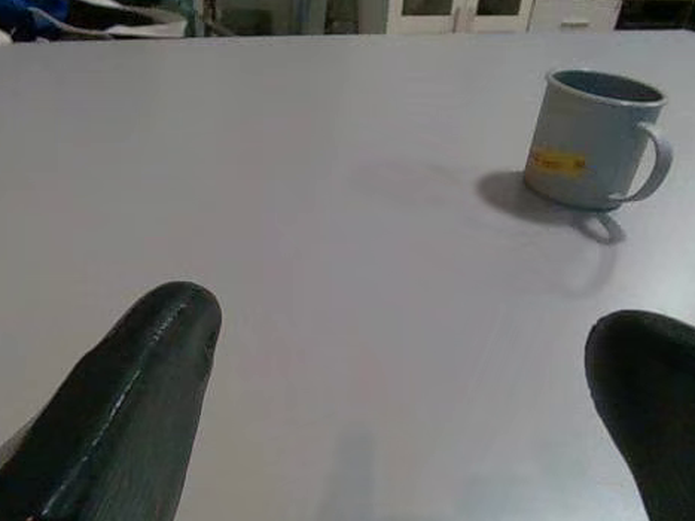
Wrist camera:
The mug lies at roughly 404 mm from the camera.
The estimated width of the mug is 94 mm.
